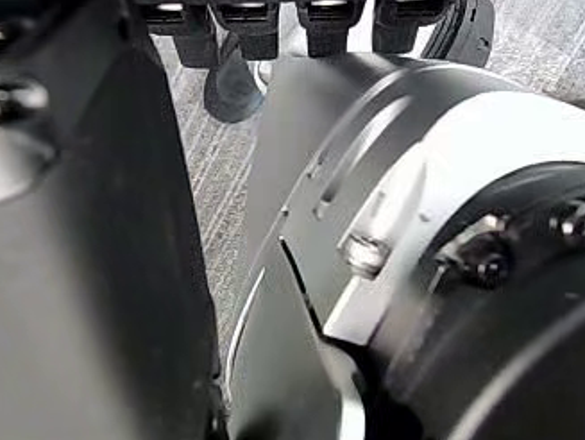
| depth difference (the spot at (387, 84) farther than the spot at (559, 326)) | 6.8 centimeters. |
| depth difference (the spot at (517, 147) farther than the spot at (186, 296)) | 2.4 centimeters. |
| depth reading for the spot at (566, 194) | 9.4 centimeters. |
